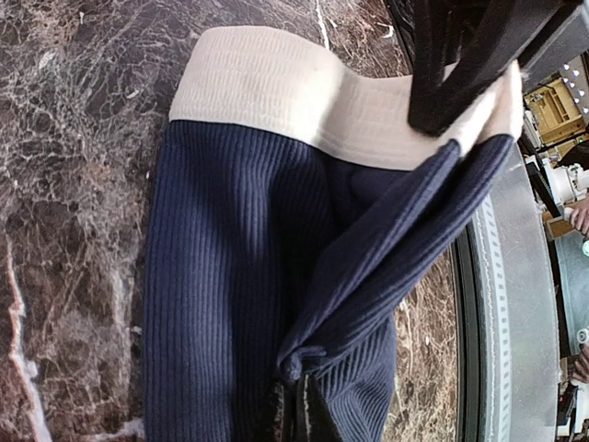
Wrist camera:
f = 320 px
[INFO] the spot at pixel (37, 376)-to-spot at pixel (496, 390) depth gap: 14.4 cm
[INFO] depth of the spot at pixel (430, 203): 7.7 cm
[INFO] farther-by the spot at pixel (355, 29) vs the spot at pixel (74, 406): 16.7 cm
[INFO] the spot at pixel (308, 75) to the spot at pixel (74, 406) dist: 12.6 cm
[INFO] the spot at pixel (64, 171) distance from viewpoint: 8.3 cm
[INFO] estimated 3D distance, the spot at pixel (64, 171) to the spot at pixel (37, 376): 6.3 cm
